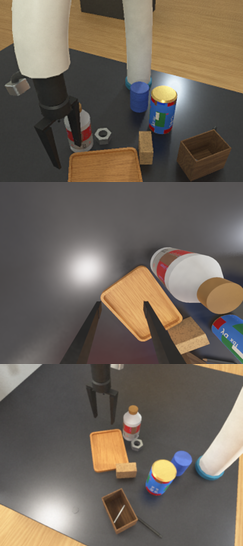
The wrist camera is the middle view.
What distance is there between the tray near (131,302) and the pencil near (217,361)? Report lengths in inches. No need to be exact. around 12 inches
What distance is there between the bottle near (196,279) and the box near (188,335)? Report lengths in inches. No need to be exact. around 7 inches
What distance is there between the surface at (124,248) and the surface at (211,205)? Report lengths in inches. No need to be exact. around 7 inches
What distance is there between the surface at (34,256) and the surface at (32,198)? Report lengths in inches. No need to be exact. around 4 inches
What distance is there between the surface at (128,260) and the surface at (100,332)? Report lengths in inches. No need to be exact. around 8 inches
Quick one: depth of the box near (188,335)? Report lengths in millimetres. around 225 millimetres
